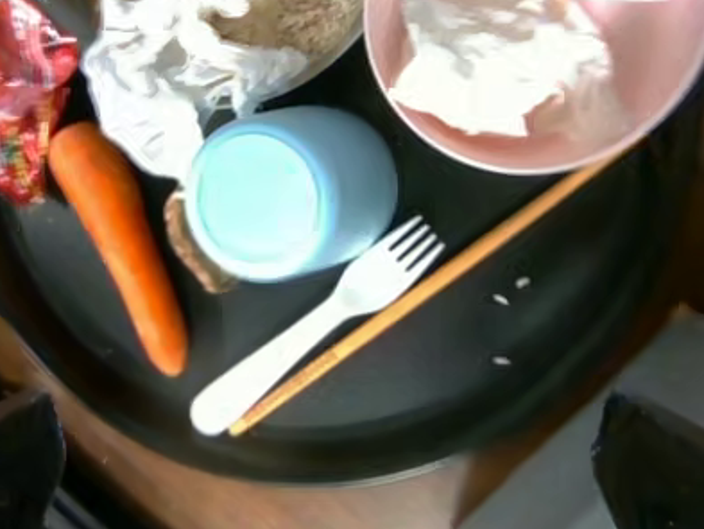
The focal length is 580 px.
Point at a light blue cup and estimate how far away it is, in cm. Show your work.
Location: (292, 182)
Edges: (268, 111), (313, 271)
Size in the image = √((313 - 268)² + (271 - 111)²) = 166 px
Real size ≈ 5.8 cm
Depth = focal length × real size / size in the image = 580 × 5.8 / 166 = 20.3 cm
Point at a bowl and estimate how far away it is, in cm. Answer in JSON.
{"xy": [660, 33], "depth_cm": 21.0}
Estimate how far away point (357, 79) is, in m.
0.27
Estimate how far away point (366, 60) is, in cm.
27.2
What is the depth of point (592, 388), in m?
0.27
